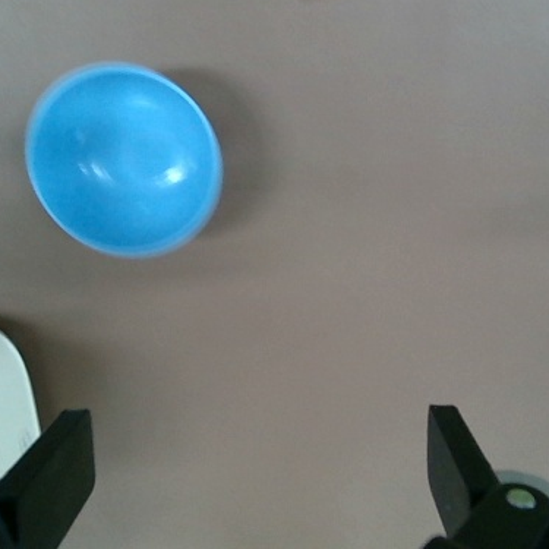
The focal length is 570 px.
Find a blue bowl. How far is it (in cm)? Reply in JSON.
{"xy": [123, 158], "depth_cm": 43.9}
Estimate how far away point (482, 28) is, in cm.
42.0
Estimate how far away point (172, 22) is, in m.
0.421
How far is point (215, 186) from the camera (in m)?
0.402
